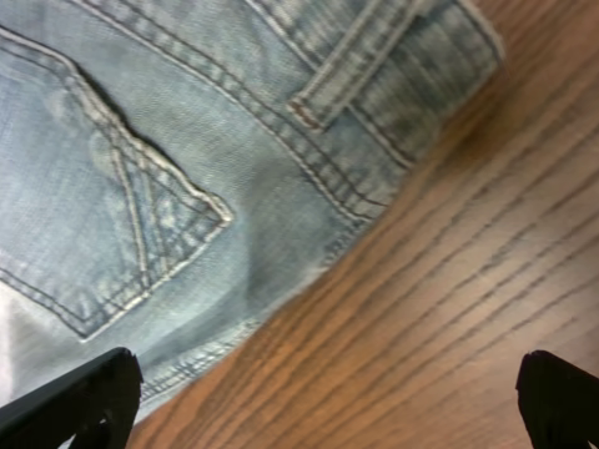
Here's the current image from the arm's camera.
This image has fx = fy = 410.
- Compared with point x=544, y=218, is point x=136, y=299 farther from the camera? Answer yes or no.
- yes
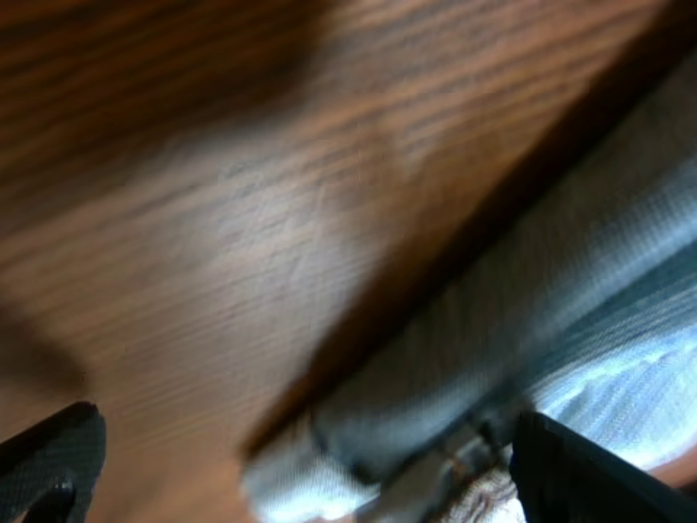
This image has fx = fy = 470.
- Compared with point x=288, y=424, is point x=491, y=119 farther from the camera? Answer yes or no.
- no
